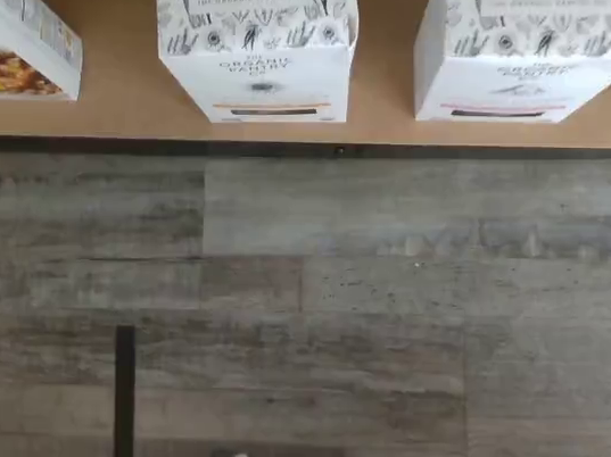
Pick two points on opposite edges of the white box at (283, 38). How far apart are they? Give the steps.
Actual span ~ 12.2 cm
Endpoints: (160, 42), (357, 37)
Apparent span = sqrt((357 - 160)**2 + (42 - 37)**2) = 197 px
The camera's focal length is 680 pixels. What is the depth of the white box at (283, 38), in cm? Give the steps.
Distance = focal length * actual span / apparent span = 680 * 12.2 / 197 = 42.1 cm
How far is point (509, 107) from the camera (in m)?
0.522
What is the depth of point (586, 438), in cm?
61.0
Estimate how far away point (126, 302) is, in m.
0.660
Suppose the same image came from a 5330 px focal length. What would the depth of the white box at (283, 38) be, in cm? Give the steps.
Distance = focal length * actual span / apparent span = 5330 * 12.2 / 197 = 330.1 cm
